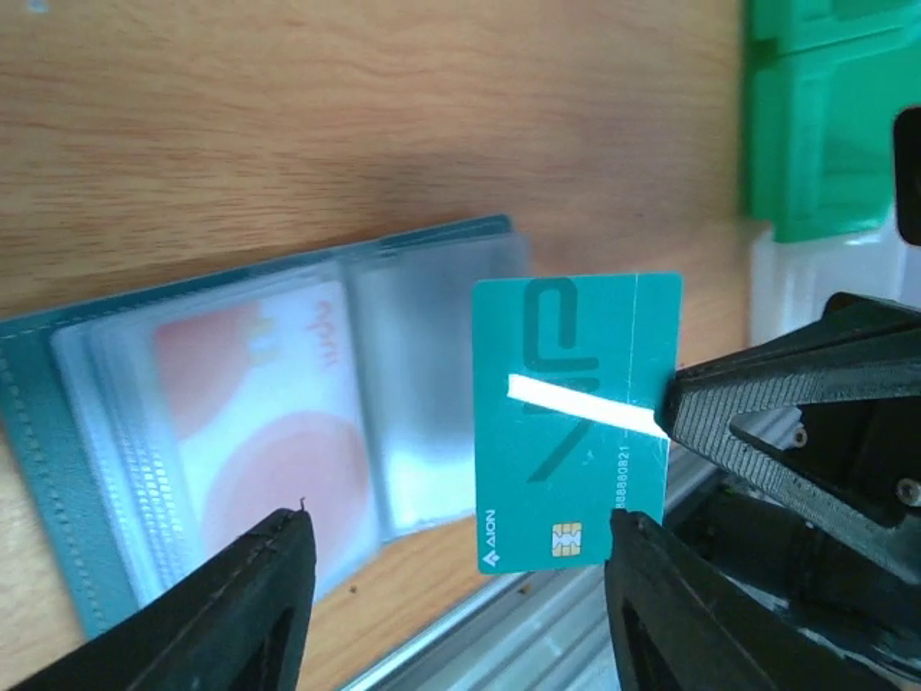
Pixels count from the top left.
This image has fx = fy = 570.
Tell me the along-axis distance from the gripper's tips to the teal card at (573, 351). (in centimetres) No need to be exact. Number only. 6
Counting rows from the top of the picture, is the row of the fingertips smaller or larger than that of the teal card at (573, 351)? larger
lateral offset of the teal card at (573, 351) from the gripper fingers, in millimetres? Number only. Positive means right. +28
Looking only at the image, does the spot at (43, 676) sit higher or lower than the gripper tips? lower
